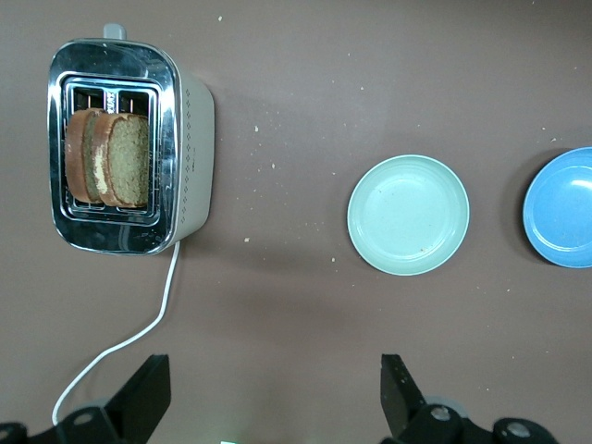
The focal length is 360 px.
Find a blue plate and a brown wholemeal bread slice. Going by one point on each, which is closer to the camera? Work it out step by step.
Blue plate: pixel (558, 203), depth ≈ 58.0 cm
Brown wholemeal bread slice: pixel (80, 127), depth ≈ 37.0 cm
Depths: 37.0 < 58.0
Closer to the camera: brown wholemeal bread slice
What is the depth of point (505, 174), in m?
0.586
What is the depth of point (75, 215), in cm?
42.4
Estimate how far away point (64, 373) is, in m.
0.659
